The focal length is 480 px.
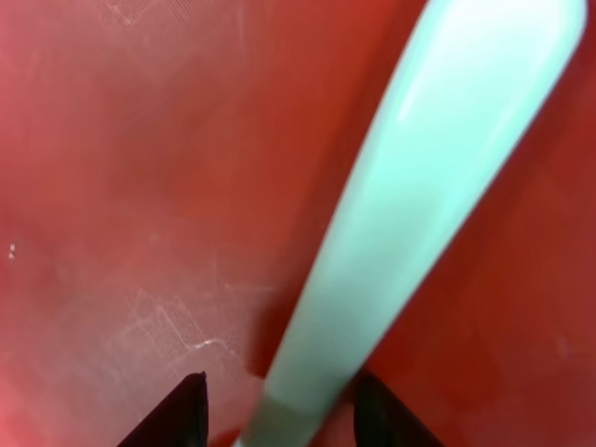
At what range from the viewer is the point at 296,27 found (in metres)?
0.09

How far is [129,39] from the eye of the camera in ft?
0.33

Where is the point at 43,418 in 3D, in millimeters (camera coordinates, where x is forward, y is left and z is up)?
(132, 72, -55)

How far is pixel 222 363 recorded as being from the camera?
4.34 inches

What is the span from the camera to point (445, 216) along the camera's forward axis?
0.265ft

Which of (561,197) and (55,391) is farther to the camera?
(55,391)

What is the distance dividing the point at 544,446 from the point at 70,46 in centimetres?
12.8

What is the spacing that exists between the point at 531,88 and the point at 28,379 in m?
0.14

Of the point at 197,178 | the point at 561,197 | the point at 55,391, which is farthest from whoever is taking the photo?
the point at 55,391

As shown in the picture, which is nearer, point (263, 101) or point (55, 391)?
point (263, 101)

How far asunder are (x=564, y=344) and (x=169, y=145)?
0.09m

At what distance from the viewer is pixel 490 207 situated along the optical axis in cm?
8.6

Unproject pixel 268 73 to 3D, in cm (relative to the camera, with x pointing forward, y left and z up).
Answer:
(9.3, 0.6, 2.9)

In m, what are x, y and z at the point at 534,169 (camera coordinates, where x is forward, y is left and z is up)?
(0.083, -0.040, 0.009)

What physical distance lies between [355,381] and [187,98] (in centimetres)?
6.8

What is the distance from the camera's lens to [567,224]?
83 mm

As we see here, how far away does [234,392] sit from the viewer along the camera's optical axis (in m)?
0.11

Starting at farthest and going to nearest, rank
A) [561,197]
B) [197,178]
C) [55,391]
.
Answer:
[55,391], [197,178], [561,197]

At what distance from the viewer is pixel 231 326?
0.353 feet

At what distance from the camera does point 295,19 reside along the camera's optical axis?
0.09 m

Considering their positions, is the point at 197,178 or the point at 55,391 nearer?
the point at 197,178

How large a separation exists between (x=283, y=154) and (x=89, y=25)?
0.05 meters

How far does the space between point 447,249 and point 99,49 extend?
0.08m
